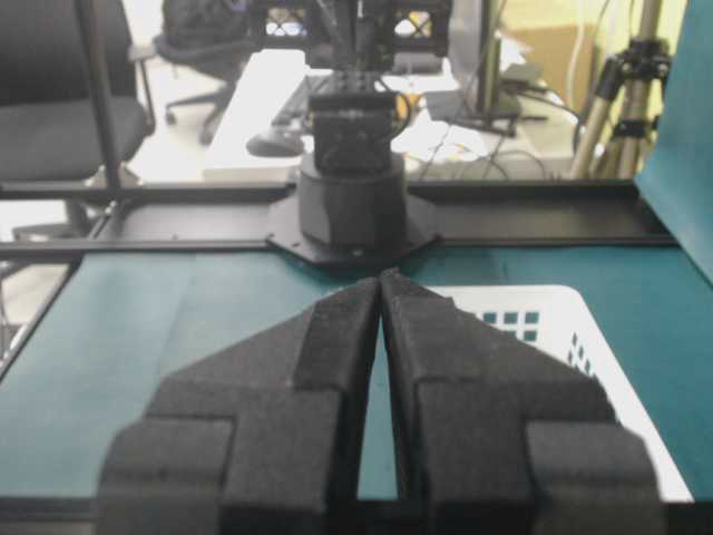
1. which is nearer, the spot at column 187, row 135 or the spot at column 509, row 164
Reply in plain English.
Between the spot at column 187, row 135 and the spot at column 509, row 164, the lens is nearest to the spot at column 509, row 164.
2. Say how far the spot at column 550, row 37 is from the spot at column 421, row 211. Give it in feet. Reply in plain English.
A straight line from the spot at column 550, row 37 to the spot at column 421, row 211 would be 4.3 feet long.
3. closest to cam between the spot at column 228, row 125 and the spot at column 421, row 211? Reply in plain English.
Weighing the spot at column 228, row 125 against the spot at column 421, row 211 for camera distance, the nearer is the spot at column 421, row 211.
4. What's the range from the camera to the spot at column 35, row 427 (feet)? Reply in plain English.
In this image, the depth of the spot at column 35, row 427 is roughly 1.7 feet.
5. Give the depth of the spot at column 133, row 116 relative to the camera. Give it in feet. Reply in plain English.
Relative to the camera, the spot at column 133, row 116 sits at a depth of 6.8 feet.
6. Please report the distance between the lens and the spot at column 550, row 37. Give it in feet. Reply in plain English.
From the lens, the spot at column 550, row 37 is about 6.3 feet away.
